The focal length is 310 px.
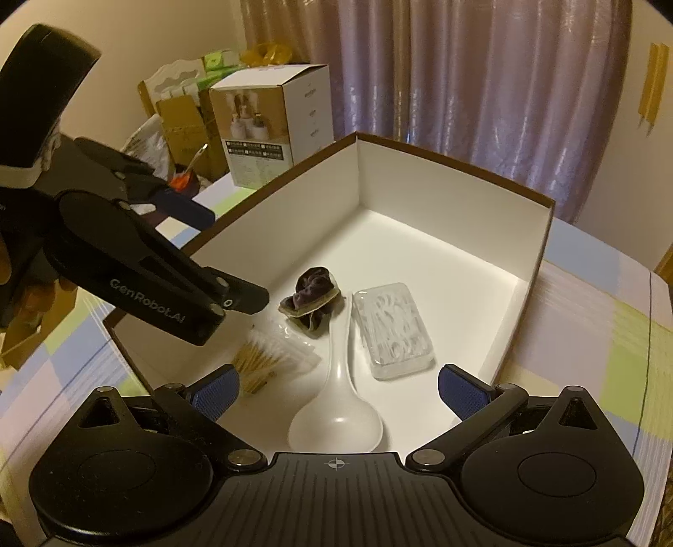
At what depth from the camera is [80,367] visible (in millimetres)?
287

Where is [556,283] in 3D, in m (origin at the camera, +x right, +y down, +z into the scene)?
(0.272, -0.008, 0.319)

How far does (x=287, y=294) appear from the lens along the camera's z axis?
0.337 meters

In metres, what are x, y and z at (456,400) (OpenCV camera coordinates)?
(0.047, 0.043, 0.111)

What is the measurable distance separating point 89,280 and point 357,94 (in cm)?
144.2

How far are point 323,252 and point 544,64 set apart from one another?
1.118m

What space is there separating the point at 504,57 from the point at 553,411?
128.8cm

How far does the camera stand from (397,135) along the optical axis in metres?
1.268

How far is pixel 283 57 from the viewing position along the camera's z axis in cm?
113.0

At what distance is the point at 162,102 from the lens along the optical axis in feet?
2.848

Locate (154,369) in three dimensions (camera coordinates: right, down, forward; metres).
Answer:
(-0.160, 0.070, 0.237)

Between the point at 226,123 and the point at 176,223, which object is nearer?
the point at 226,123

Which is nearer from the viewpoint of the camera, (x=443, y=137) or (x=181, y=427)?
(x=181, y=427)

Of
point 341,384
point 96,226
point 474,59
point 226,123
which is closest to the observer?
point 96,226

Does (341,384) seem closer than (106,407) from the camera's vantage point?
No

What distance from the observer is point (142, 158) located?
0.880 m

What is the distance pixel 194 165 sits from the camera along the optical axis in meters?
1.005

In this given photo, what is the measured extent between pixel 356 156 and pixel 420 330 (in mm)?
225

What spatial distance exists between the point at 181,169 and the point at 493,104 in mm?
1246

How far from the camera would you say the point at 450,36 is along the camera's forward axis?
84.1 cm

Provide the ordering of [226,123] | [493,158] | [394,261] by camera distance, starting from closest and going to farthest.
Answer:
[394,261] < [226,123] < [493,158]

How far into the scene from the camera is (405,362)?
259mm

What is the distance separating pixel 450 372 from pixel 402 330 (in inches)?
6.11
